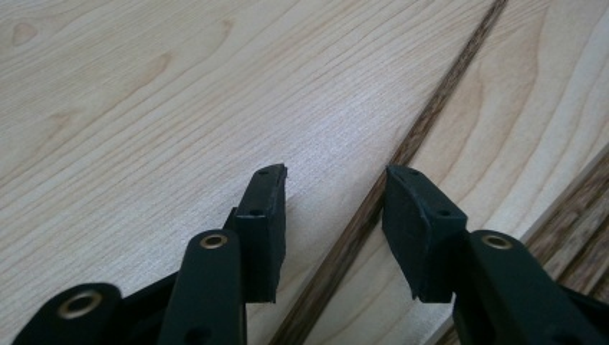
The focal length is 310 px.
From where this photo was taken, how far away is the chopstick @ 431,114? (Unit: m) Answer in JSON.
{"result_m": 0.128}
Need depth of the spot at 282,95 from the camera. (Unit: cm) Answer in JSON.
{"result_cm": 13.3}
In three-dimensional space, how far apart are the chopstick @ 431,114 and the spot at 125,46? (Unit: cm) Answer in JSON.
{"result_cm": 14.2}
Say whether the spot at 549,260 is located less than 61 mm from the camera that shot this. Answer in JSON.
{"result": false}
